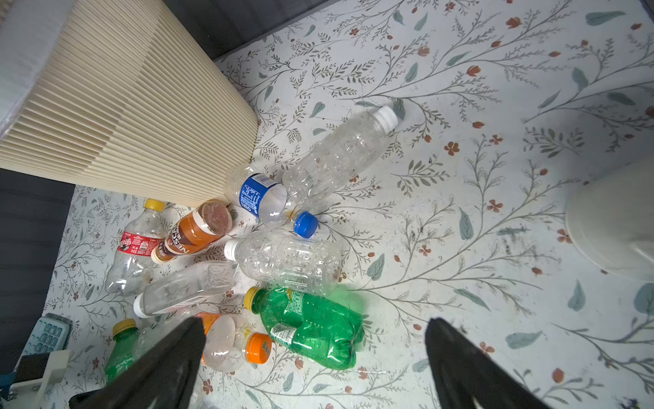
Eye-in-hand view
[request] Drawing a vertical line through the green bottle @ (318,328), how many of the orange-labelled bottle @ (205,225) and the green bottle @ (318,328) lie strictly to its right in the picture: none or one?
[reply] None
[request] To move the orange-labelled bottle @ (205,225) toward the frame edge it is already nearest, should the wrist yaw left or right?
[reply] Right
